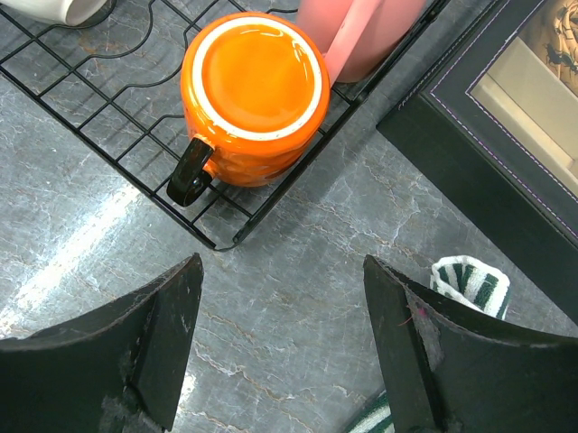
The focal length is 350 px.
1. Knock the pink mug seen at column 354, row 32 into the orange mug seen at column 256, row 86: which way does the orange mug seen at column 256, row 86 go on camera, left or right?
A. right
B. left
B
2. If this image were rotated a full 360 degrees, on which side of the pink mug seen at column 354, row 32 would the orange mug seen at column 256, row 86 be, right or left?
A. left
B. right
A
